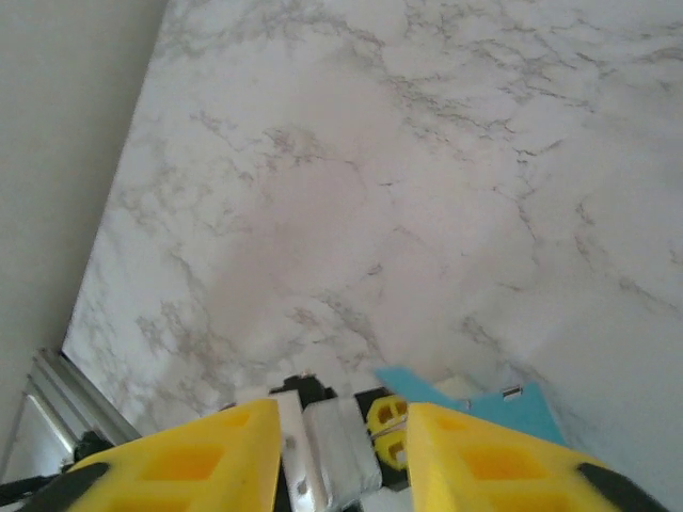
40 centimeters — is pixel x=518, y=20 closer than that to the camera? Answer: Yes
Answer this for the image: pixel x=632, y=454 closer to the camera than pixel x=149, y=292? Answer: Yes
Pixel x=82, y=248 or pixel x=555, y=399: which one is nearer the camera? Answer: pixel x=555, y=399
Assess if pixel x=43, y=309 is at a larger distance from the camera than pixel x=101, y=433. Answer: Yes
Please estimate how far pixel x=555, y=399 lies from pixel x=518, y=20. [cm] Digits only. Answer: 26.4
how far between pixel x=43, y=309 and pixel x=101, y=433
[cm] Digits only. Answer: 24.7
